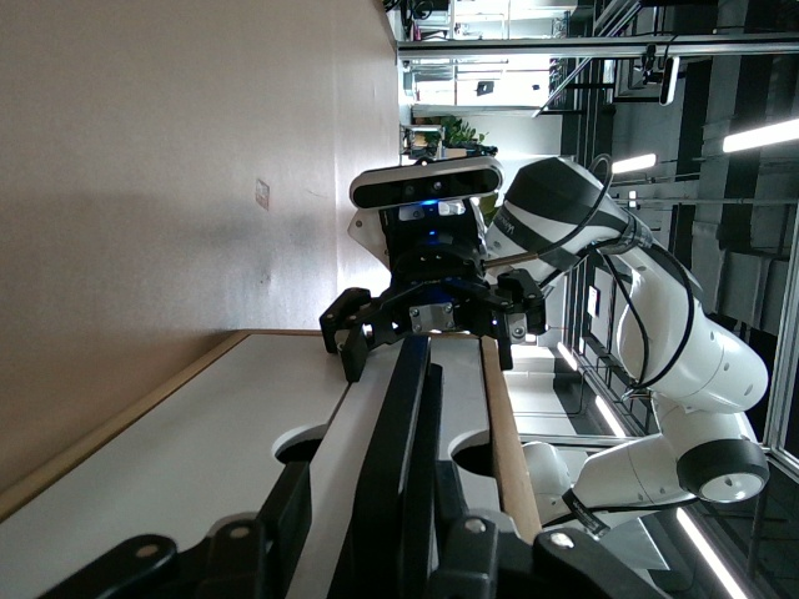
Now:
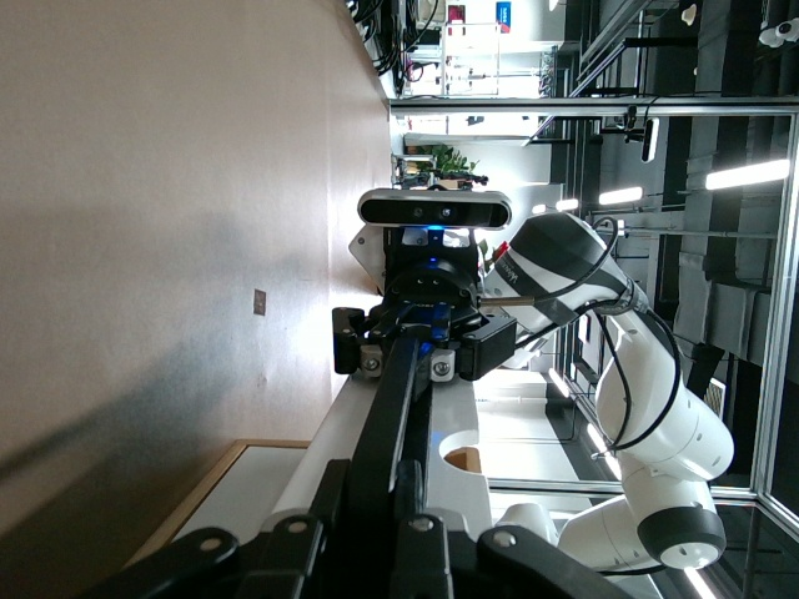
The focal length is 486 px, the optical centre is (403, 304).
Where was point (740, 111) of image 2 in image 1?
[765, 49]
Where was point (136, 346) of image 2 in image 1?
[125, 181]
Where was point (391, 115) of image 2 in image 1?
[398, 60]
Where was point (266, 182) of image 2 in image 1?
[267, 69]
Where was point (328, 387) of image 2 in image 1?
hidden
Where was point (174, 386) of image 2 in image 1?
[168, 243]
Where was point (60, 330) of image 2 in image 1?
[32, 122]
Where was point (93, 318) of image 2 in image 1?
[72, 127]
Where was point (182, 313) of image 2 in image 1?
[177, 168]
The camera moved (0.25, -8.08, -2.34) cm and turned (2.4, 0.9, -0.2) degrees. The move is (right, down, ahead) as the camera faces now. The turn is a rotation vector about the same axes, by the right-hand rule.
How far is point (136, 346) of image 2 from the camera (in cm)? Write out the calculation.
Match in image 1: (125, 181)
Lens distortion: small
Corrected for the turn = (125, 181) rotated by (-2.4, -0.9, 0.2) degrees = (118, 200)
Parallax in y = 200 − 346 = -146 px
Pixels from centre = 200 − 304 = -104 px
Depth = (focal length × move down − pixels from centre × move ahead) ÷ parallax = (486 × (-8.08) − (-104) × (-2.34)) ÷ (-146) = (-3926.88 − 243.36) ÷ (-146) = -4170.24 ÷ (-146) = 28.6 cm
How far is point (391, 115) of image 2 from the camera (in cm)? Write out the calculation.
Match in image 1: (398, 60)
Lens distortion: small
Corrected for the turn = (398, 60) rotated by (-2.4, -0.9, 0.2) degrees = (391, 85)
Parallax in y = 85 − 115 = -30 px
Pixels from centre = 85 − 304 = -219 px
Depth = (focal length × move down − pixels from centre × move ahead) ÷ parallax = (486 × (-8.08) − (-219) × (-2.34)) ÷ (-30) = (-3926.88 − 512.46) ÷ (-30) = -4439.34 ÷ (-30) = 148.0 cm
